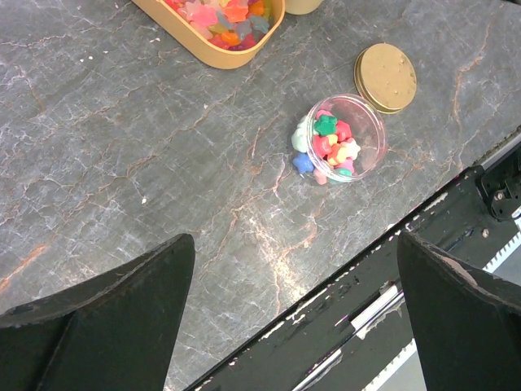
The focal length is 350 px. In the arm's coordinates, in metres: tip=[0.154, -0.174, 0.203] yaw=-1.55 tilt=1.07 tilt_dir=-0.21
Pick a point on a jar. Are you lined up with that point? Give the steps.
Jar: pixel (349, 107)
Spot straight below the gripper: (216, 244)
Error right in the picture ≈ 0.125 m
Error up in the picture ≈ 0.137 m
Picture right, in the arm's axes = (cos(yaw), sin(yaw)) = (cos(-1.55), sin(-1.55)) = (0.021, -1.000)
Picture up, in the arm's axes = (-sin(yaw), cos(yaw)) = (1.000, 0.021)
Move = error right × picture right + error up × picture up = 0.125 × (0.021, -1.000) + 0.137 × (1.000, 0.021) = (0.140, -0.122) m
Goal = tip + move = (0.154, -0.174) + (0.140, -0.122) = (0.294, -0.296) m
Distance to move = √(0.140² + (-0.122)²) = 0.186 m
Lined up (within 0.02 m)? 0.186 ≥ 0.02, so no
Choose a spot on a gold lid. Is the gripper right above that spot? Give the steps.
Gold lid: pixel (383, 72)
Spot straight below the gripper: (216, 244)
Error right in the picture ≈ 0.187 m
Error up in the picture ≈ 0.200 m
Picture right, in the arm's axes = (cos(yaw), sin(yaw)) = (cos(-1.55), sin(-1.55)) = (0.021, -1.000)
Picture up, in the arm's axes = (-sin(yaw), cos(yaw)) = (1.000, 0.021)
Move = error right × picture right + error up × picture up = 0.187 × (0.021, -1.000) + 0.200 × (1.000, 0.021) = (0.204, -0.183) m
Goal = tip + move = (0.154, -0.174) + (0.204, -0.183) = (0.358, -0.357) m
Distance to move = √(0.204² + (-0.183)²) = 0.274 m
Lined up (within 0.02 m)? 0.274 ≥ 0.02, so no
